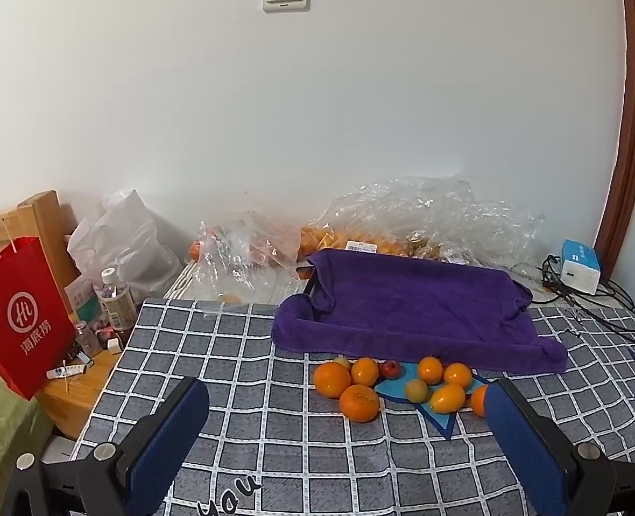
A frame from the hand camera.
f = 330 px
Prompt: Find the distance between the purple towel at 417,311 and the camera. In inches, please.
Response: 18.4 inches.

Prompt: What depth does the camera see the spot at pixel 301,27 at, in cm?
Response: 52.0 centimeters.

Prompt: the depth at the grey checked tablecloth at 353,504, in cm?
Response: 22.3 centimeters.

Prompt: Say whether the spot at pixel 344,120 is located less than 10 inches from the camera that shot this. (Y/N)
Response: N.

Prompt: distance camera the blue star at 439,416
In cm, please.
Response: 30.8 centimeters.

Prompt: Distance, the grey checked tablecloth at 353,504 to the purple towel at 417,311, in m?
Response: 0.302 meters.

